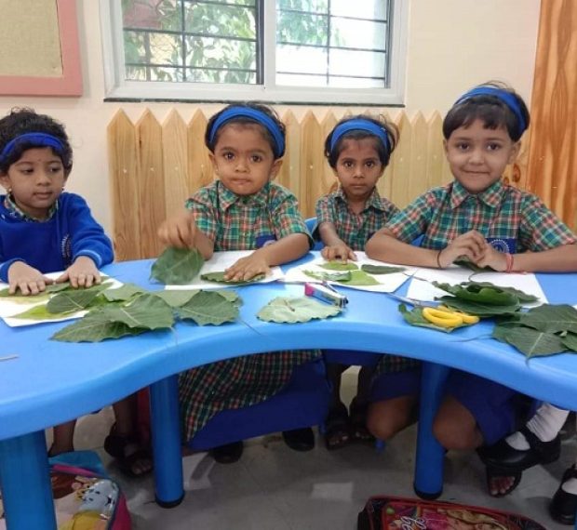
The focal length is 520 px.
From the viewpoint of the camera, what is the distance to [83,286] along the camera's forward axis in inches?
39.2

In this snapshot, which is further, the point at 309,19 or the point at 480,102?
the point at 309,19

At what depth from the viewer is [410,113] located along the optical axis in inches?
104

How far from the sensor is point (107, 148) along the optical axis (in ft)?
6.82

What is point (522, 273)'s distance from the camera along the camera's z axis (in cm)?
113

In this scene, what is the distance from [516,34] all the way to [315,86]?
45.6 inches

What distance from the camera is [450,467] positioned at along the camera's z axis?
1.47 metres

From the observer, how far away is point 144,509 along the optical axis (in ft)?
4.22

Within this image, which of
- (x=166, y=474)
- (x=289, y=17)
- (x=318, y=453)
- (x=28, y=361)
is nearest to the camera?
(x=28, y=361)

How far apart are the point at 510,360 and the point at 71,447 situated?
1229 millimetres

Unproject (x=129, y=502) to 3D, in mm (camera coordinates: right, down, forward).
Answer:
(-397, 594, 1309)

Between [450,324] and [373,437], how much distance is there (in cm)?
89

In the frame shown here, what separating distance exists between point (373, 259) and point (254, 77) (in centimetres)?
147

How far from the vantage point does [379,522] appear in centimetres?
115

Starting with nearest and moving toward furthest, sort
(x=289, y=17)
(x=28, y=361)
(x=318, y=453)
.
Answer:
(x=28, y=361) < (x=318, y=453) < (x=289, y=17)

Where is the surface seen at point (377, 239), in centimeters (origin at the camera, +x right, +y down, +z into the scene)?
(22, -6, 131)

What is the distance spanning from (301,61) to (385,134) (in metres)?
1.04

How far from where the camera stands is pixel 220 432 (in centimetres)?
126

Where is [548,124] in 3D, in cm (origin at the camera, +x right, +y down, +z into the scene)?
(136, -74, 273)

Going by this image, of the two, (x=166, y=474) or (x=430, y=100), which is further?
(x=430, y=100)

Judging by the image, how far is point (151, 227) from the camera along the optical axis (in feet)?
7.23

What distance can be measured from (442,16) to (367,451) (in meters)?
2.14

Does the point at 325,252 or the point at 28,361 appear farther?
the point at 325,252
